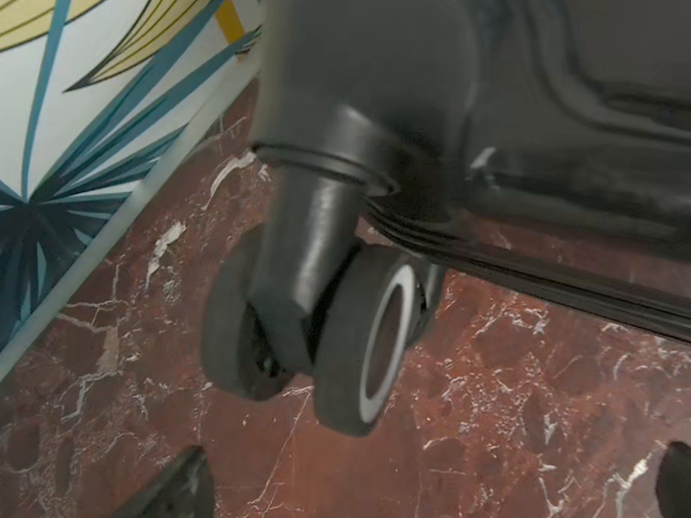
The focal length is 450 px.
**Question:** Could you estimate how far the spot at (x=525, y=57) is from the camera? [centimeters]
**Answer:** 9.3 centimeters

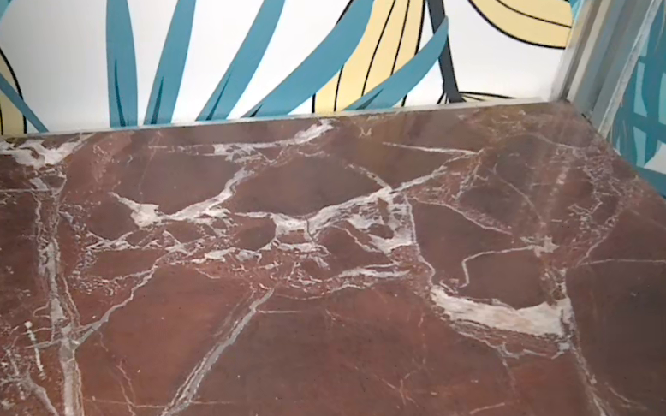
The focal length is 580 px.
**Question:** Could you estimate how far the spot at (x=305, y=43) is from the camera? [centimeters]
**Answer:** 45.3 centimeters

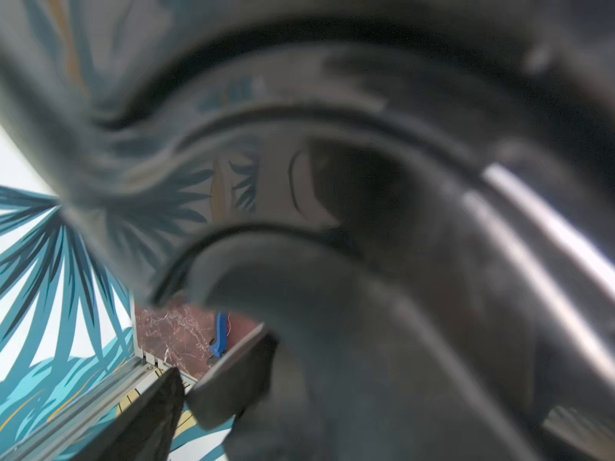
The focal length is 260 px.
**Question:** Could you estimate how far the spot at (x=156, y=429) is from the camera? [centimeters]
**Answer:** 7.6 centimeters

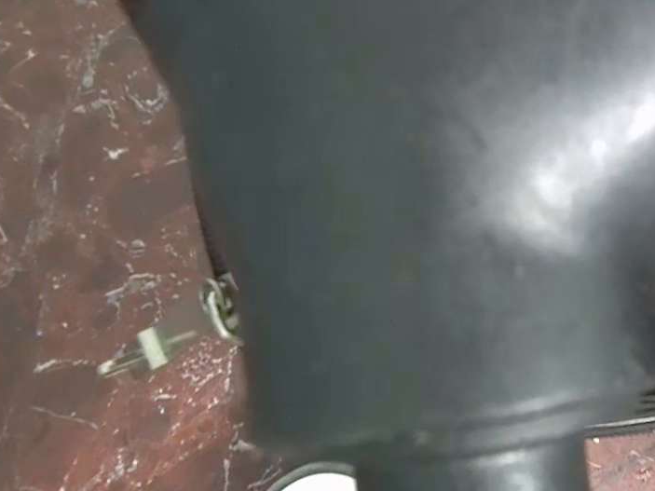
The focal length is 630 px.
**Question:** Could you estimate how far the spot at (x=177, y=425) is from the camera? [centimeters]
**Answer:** 27.3 centimeters

